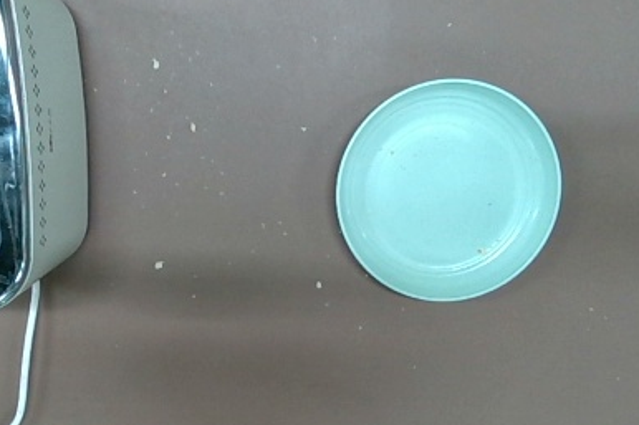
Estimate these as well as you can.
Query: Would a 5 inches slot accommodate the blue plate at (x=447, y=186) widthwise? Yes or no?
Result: no
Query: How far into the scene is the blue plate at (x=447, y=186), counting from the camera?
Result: 579 millimeters
